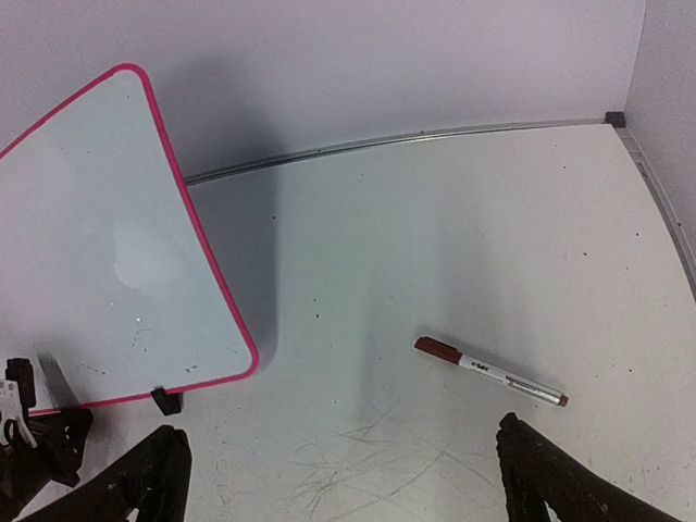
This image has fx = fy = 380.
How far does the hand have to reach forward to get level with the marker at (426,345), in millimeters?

~189mm

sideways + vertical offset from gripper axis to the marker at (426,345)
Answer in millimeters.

right 74mm / down 118mm

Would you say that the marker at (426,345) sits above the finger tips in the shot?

yes

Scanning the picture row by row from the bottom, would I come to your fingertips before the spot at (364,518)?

no

